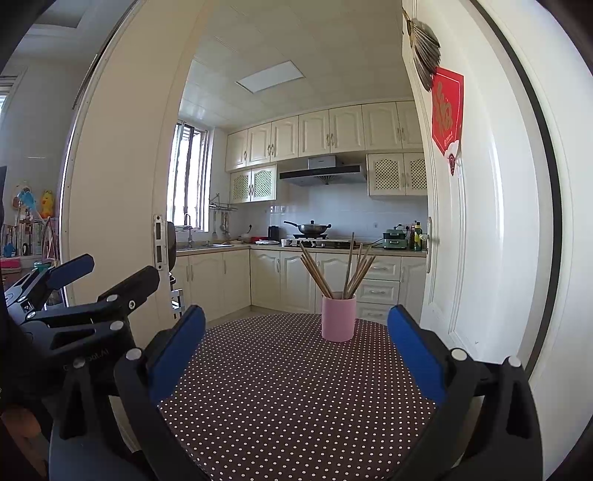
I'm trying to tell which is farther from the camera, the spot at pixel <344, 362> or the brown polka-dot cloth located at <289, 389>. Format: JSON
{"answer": "spot at pixel <344, 362>"}
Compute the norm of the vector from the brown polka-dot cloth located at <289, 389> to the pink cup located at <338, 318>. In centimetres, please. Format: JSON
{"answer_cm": 20.7}
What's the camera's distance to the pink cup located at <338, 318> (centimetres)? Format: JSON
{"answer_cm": 47.9}
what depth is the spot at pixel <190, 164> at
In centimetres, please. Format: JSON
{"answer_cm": 240.8}
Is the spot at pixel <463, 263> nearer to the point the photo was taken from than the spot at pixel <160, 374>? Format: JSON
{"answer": false}
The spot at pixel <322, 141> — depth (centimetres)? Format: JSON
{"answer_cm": 216.0}
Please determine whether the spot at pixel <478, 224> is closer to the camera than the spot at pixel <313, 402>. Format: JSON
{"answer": false}
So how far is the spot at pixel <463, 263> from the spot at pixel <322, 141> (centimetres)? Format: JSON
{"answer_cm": 198.7}
